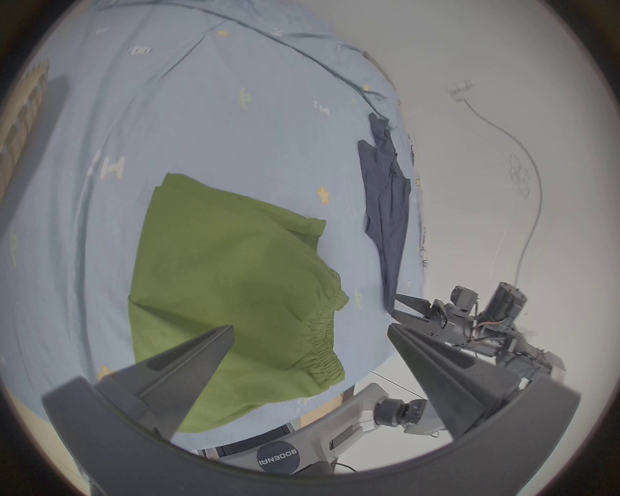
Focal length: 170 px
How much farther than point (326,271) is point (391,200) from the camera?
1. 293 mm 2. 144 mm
1.
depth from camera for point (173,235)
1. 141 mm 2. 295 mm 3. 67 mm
1.
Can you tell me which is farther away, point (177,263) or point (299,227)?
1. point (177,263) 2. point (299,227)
2.
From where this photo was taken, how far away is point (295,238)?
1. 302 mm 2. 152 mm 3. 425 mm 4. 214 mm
4.
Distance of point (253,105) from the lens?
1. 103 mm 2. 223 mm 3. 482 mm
2.
